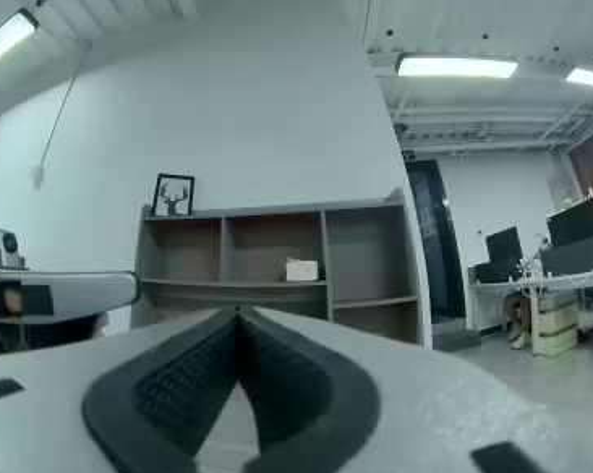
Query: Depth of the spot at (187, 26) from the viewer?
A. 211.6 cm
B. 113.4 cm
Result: B.
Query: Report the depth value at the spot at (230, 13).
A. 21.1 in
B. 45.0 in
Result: B.
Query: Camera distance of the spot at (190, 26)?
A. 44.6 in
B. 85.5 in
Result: A.
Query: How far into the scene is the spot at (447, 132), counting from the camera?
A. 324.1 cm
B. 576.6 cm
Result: A.
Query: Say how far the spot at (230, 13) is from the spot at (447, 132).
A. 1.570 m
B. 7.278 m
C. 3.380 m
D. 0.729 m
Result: C.
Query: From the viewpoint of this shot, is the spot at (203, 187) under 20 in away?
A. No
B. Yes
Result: A.
